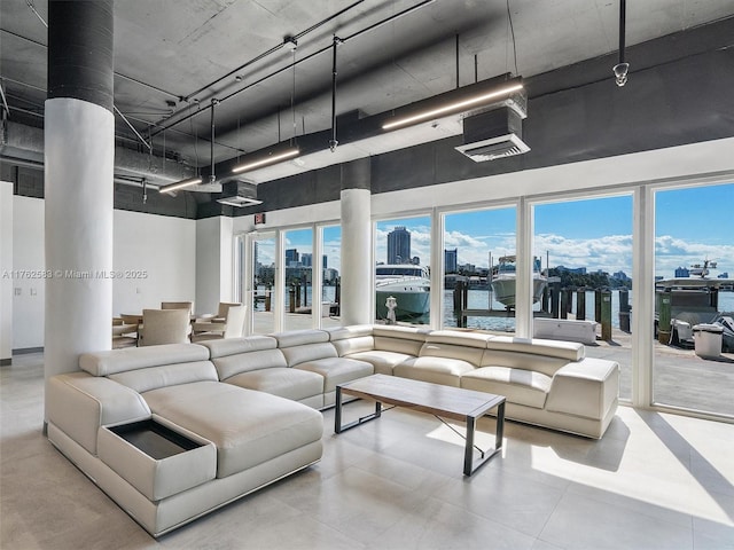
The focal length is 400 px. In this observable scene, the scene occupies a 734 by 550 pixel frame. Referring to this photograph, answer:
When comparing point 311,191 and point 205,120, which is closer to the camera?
point 205,120

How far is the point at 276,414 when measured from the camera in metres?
2.76

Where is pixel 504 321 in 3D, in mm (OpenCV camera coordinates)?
(1875, 636, 5523)

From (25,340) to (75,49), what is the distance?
569 centimetres

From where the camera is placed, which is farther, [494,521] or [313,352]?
[313,352]

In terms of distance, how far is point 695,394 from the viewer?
4.36 meters

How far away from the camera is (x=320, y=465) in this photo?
3.02m

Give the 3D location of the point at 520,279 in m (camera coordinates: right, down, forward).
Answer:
(2.00, 0.05, 5.26)

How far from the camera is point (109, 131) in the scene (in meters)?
3.68

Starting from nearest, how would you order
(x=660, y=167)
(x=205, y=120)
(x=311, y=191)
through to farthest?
(x=660, y=167) → (x=205, y=120) → (x=311, y=191)

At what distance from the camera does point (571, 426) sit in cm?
364

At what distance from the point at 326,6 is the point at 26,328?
7147 millimetres

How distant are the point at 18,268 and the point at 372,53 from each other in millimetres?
6739

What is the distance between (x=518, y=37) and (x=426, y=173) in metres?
2.30

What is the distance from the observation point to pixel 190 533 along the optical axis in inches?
86.8

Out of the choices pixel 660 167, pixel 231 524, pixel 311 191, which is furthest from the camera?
pixel 311 191

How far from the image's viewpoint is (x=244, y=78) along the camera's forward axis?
494 centimetres

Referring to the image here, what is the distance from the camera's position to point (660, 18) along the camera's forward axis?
3.76 meters

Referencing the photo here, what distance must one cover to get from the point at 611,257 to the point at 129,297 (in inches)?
338

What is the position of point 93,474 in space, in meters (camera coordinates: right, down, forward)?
(-1.80, 1.32, 2.66)

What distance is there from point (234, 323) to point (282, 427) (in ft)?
14.5

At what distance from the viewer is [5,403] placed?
4316 mm

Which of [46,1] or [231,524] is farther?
[46,1]
